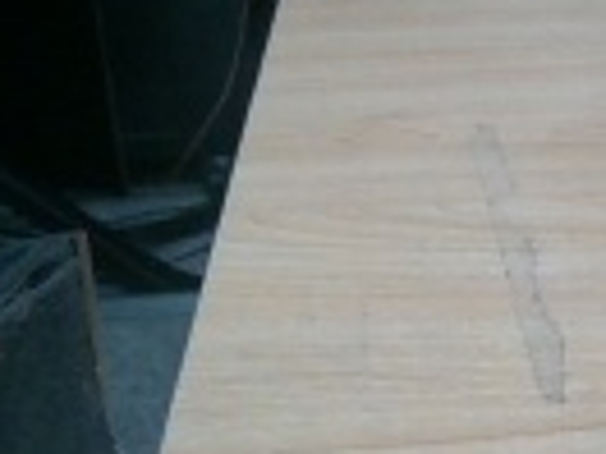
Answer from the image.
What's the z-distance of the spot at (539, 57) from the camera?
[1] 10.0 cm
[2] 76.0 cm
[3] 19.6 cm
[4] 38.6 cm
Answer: 4
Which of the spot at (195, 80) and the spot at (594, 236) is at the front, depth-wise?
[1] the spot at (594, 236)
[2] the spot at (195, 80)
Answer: 1
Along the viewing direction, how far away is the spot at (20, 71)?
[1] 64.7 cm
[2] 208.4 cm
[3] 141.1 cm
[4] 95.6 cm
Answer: 3
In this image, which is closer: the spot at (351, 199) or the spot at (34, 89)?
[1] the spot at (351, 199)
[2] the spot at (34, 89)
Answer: 1
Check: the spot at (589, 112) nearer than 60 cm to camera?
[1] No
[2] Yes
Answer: 2
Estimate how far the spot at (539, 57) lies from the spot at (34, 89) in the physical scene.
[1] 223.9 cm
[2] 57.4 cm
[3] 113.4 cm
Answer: 3
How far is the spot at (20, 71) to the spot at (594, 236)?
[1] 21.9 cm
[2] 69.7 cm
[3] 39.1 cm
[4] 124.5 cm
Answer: 4
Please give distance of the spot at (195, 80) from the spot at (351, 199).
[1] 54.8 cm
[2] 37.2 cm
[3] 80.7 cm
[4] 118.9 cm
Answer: 4
